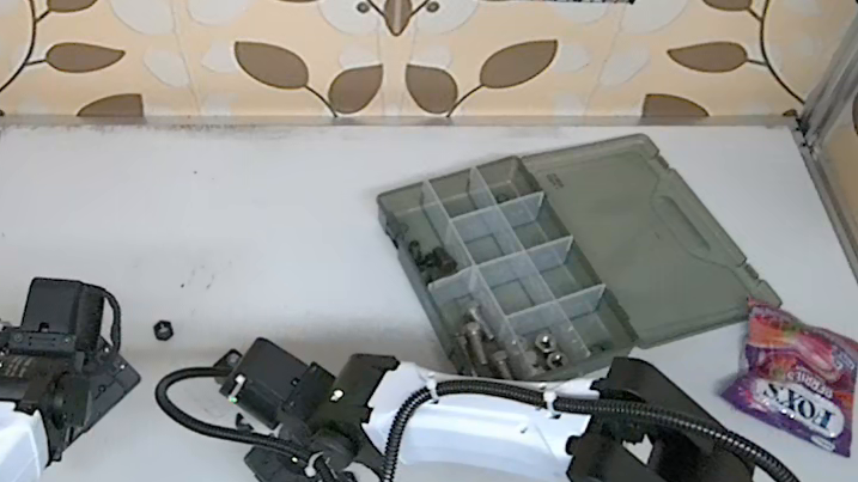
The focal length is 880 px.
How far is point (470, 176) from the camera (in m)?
1.118
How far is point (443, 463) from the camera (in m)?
0.621
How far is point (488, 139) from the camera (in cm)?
121.6
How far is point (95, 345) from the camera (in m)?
0.699
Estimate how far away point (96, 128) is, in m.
1.233
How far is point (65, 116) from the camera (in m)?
1.273
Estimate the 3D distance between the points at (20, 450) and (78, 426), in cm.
7.6
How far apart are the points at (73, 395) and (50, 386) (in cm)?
2.3
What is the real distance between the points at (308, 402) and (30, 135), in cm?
69.9
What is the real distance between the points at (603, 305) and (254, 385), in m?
0.479
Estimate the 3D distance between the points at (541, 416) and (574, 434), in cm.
2.9
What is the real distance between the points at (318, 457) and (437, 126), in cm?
67.6
